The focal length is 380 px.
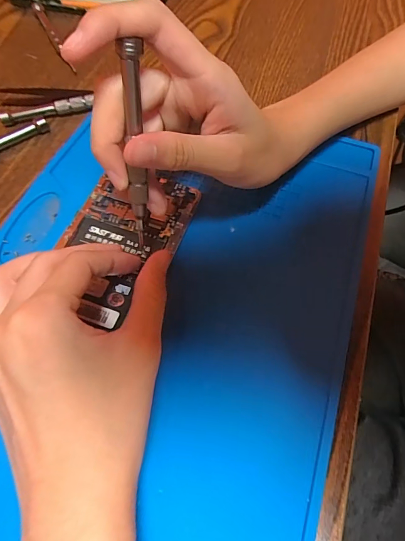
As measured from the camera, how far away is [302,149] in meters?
0.239

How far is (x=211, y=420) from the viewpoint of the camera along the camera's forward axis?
8.09 inches

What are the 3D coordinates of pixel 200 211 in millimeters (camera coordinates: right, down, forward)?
(0, -41, 261)

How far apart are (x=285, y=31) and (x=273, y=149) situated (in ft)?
0.770

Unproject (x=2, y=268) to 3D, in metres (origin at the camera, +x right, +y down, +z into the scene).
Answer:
(-0.097, -0.001, 0.193)

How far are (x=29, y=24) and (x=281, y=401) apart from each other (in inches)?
16.36

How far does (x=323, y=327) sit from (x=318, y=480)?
3.13 inches

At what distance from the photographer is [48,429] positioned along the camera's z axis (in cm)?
15.4

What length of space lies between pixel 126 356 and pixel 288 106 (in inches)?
7.27

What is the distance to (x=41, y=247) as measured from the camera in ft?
0.826

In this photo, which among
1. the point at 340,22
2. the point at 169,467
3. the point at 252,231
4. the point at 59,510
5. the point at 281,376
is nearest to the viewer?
the point at 59,510

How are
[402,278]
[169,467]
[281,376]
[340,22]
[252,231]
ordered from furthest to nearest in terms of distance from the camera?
[402,278] > [340,22] > [252,231] > [281,376] > [169,467]

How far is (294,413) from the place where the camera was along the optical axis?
0.206 metres

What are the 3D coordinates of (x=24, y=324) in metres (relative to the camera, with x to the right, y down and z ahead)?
(-0.068, 0.021, 0.153)

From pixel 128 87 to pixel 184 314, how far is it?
4.84 inches

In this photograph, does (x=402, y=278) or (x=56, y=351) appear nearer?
(x=56, y=351)

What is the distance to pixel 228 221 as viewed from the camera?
10.22 inches

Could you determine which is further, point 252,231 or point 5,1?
point 5,1

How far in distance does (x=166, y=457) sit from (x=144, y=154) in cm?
14.6

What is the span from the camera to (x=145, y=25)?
0.497 feet

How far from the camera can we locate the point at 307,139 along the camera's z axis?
240 mm

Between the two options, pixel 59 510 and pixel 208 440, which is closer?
pixel 59 510

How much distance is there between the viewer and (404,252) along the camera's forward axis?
569 mm
